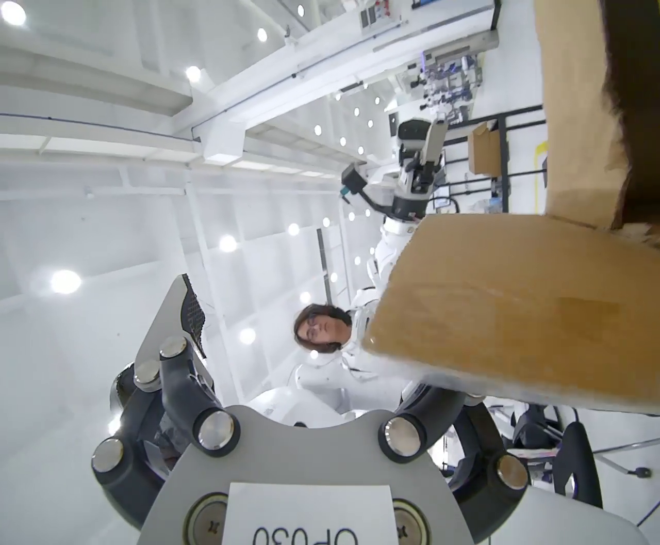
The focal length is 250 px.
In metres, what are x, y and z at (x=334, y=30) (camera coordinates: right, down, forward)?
(0.201, -2.846, 2.841)

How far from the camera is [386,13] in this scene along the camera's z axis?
8.435 ft

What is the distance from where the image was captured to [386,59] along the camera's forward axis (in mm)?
2921

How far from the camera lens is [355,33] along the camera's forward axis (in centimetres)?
277.9

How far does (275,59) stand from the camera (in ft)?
10.604

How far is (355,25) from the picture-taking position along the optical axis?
107.96 inches

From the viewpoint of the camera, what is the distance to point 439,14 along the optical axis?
2.595 meters

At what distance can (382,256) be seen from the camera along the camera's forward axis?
463mm

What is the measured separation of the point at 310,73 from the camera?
3.156 metres

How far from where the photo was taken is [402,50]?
2824mm
